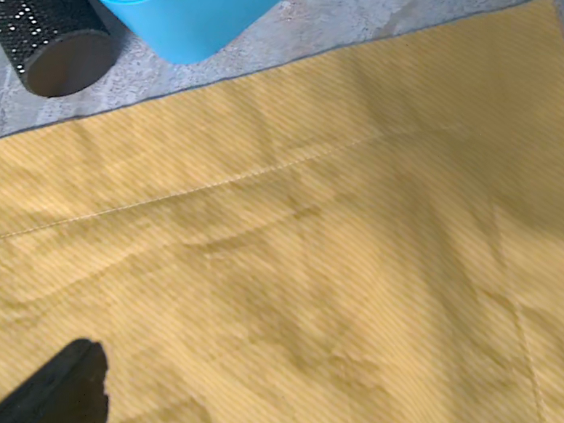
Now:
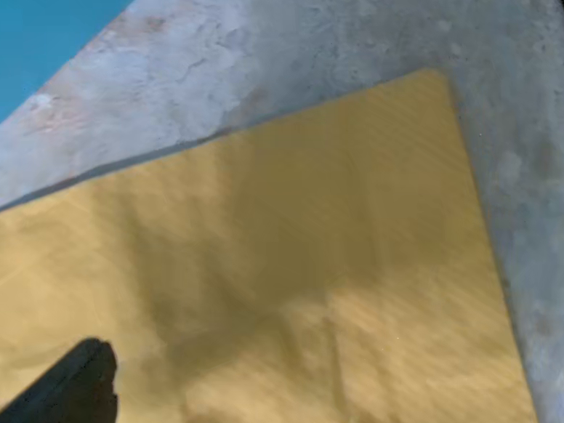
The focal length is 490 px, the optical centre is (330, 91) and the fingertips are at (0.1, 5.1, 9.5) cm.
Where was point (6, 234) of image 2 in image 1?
[285, 76]
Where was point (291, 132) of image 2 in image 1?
[454, 31]
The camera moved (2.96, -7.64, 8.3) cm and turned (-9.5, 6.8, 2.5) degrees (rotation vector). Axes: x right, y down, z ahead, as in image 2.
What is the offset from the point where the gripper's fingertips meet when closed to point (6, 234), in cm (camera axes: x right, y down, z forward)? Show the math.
Match in image 1: (285, 76)
Lens distortion: small
Without the rotation = (285, 76) rotated by (9.5, -6.8, -2.5) degrees = (221, -4)
Disparity in y = -4 - 234 = -238 px
Pixels from centre = -4 - 91 = -95 px
Depth = (focal length * move down - pixels from centre * move ahead) / disparity = (490 * (-7.64) - (-95) * 8.3) / (-238) = (-3743.6 - (-788.5)) / (-238) = -2955.1 / (-238) = 12.4 cm
Right of the camera ~ -8.3 cm
Down from the camera ~ 3.4 cm
Offset = (right, down, depth) - fingertips = (-8.3, 3.4, 12.4) - (0.1, 5.1, 9.5) = (-8.4, -1.7, 2.9) cm
Between the fingers? no
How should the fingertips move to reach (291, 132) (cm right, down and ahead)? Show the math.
Match in image 1: (454, 31)
Lens distortion: small
Without the rotation = (454, 31) rotated by (9.5, -6.8, -2.5) degrees = (392, -56)
Disparity in y = -56 - 132 = -188 px
Pixels from centre = -56 - 91 = -147 px
Depth = (focal length * move down - pixels from centre * move ahead) / disparity = (490 * (-7.64) - (-147) * 8.3) / (-188) = (-3743.6 - (-1220.1)) / (-188) = -2523.5 / (-188) = 13.4 cm
Right of the camera = (x - centre x) * depth / focal length = (291 - 330) * 13.4 / 490 = -1.1 cm
Down from the camera = (y - centre y) * depth / focal length = (132 - 91) * 13.4 / 490 = 1.1 cm
Offset = (right, down, depth) - fingertips = (-1.1, 1.1, 13.4) - (0.1, 5.1, 9.5) = (-1.2, -4.0, 3.9) cm
Between the fingers? no
